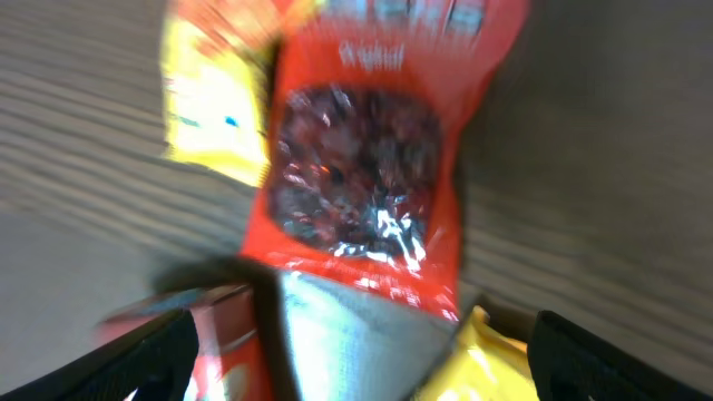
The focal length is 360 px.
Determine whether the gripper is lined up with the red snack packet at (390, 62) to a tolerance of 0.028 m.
No.
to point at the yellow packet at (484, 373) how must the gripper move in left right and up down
Right by 0.059 m, down by 0.075 m.
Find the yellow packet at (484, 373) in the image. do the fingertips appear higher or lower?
Higher.
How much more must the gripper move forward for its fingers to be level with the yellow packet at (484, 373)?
0.046 m.
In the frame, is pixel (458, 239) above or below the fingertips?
Above.
